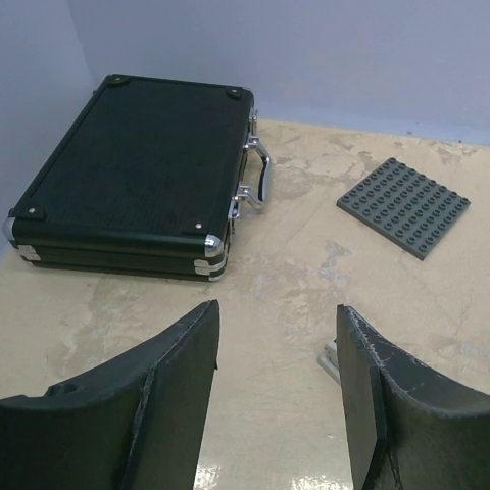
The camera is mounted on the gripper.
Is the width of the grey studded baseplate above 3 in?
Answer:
Yes
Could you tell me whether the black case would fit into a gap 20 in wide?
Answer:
Yes
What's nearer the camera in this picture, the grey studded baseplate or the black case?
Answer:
The black case
